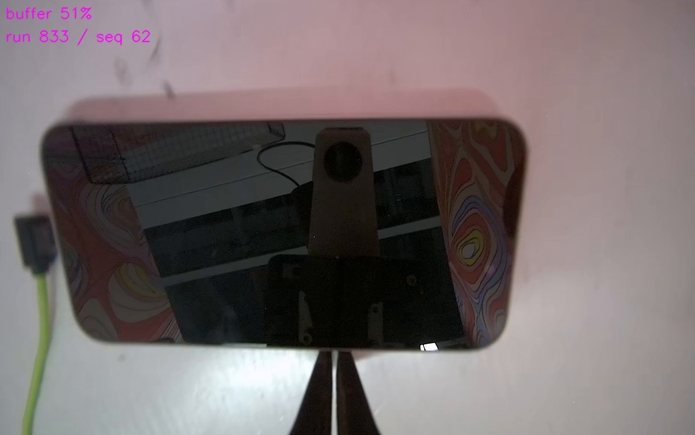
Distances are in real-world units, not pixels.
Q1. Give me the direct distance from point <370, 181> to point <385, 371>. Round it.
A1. 3 inches.

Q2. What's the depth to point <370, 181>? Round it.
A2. 3 inches.

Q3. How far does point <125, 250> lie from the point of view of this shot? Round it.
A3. 3 inches.

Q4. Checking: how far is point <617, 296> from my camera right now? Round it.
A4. 4 inches.

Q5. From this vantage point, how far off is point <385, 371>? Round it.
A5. 4 inches.

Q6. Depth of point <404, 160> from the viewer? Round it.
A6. 3 inches.

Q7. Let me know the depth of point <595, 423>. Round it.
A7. 4 inches.

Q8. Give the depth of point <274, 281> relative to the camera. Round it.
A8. 3 inches.

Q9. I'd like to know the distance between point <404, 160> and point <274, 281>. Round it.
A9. 2 inches.

